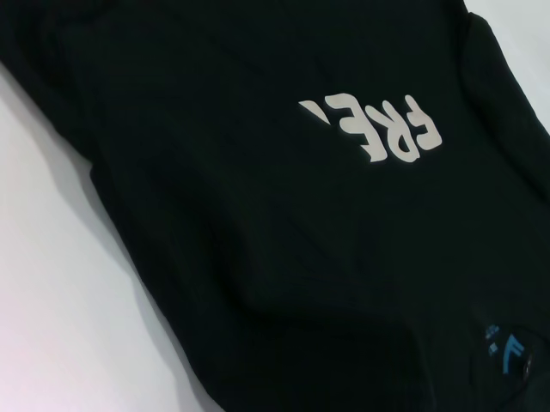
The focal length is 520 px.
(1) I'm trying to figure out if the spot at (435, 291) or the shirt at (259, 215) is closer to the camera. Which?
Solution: the shirt at (259, 215)
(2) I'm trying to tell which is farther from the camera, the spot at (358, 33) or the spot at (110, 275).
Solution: the spot at (358, 33)
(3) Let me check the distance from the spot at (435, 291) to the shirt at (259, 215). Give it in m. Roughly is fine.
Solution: 0.13 meters
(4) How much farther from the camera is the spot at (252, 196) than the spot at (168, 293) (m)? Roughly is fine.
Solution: 0.04 meters
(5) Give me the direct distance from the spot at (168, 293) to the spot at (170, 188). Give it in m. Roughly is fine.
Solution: 0.05 meters
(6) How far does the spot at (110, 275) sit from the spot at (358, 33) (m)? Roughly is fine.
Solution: 0.28 meters
